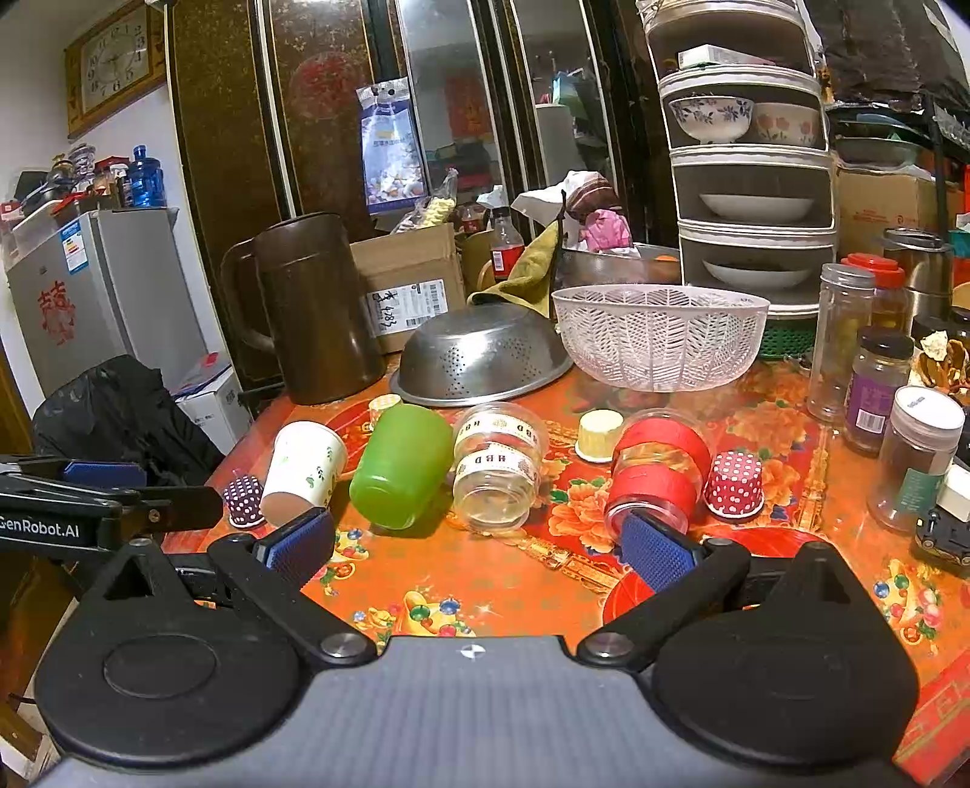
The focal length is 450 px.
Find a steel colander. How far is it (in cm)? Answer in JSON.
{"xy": [479, 354], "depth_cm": 54.3}
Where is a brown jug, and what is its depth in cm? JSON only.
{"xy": [325, 346], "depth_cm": 60.2}
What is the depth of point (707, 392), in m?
0.455
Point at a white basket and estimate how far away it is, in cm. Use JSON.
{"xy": [644, 337], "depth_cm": 38.7}
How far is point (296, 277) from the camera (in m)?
0.560
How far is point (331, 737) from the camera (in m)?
0.039
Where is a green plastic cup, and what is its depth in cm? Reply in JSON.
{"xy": [402, 469], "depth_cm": 32.7}
